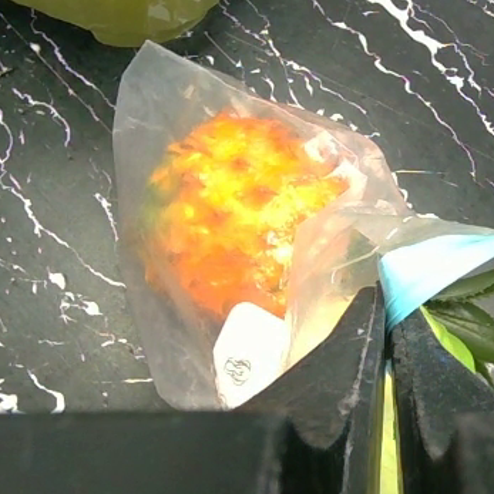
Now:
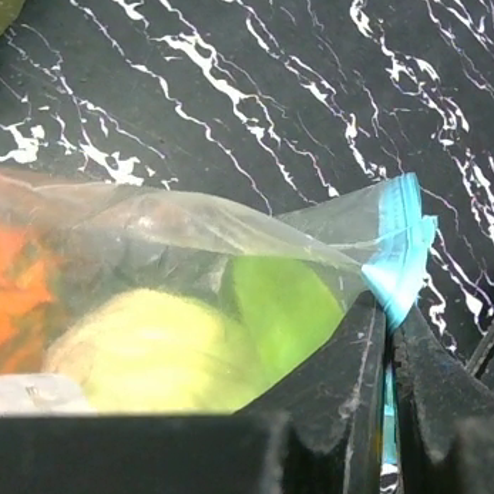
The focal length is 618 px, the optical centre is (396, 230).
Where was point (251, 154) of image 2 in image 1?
[451, 105]
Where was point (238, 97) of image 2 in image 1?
[436, 47]
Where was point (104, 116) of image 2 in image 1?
[309, 75]
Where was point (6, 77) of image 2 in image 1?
[223, 45]
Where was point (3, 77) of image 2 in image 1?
[220, 45]
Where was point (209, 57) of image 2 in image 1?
[406, 8]
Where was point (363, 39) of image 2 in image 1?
out of view
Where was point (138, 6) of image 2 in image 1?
out of view
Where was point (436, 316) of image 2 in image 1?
out of view
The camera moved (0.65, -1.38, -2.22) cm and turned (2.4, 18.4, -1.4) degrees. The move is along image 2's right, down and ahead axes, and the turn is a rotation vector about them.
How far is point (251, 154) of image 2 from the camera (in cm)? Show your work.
In image 1: (451, 105)
Lens distortion: small
Corrected for the turn = (451, 105) rotated by (-2.4, -18.4, 1.4) degrees = (253, 128)
Disparity in y = 128 − 154 = -26 px
Pixels from centre = 128 − 230 = -102 px
Depth = (focal length × move down − pixels from centre × move ahead) ÷ disparity = (618 × (-1.38) − (-102) × (-2.22)) ÷ (-26) = (-852.84 − 226.44) ÷ (-26) = -1079.28 ÷ (-26) = 41.5 cm
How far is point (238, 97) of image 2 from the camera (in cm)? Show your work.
In image 1: (436, 47)
Lens distortion: small
Corrected for the turn = (436, 47) rotated by (-2.4, -18.4, 1.4) degrees = (239, 69)
Disparity in y = 69 − 97 = -28 px
Pixels from centre = 69 − 230 = -161 px
Depth = (focal length × move down − pixels from centre × move ahead) ÷ disparity = (618 × (-1.38) − (-161) × (-2.22)) ÷ (-28) = (-852.84 − 357.42) ÷ (-28) = -1210.26 ÷ (-28) = 43.2 cm
